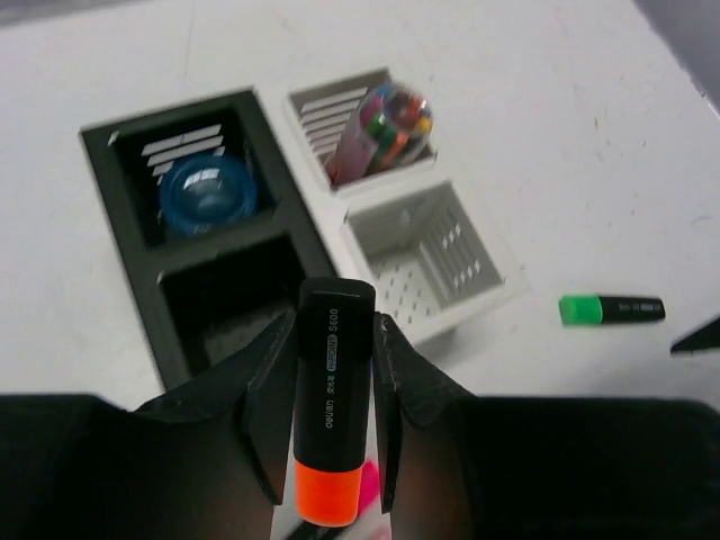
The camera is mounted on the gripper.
the spot at pixel (471, 192) depth: 29cm.
nearest to cam (the spot at pixel (188, 168)|the spot at pixel (681, 291)): The spot at pixel (188, 168).
camera proximity the spot at pixel (556, 147) vs the spot at pixel (64, 181): The spot at pixel (64, 181).
depth of the spot at pixel (564, 171): 46cm.
direct distance the spot at pixel (556, 147)–the spot at pixel (471, 192): 25cm.
the spot at pixel (64, 181) ↔ the spot at pixel (681, 291) distance: 59cm.
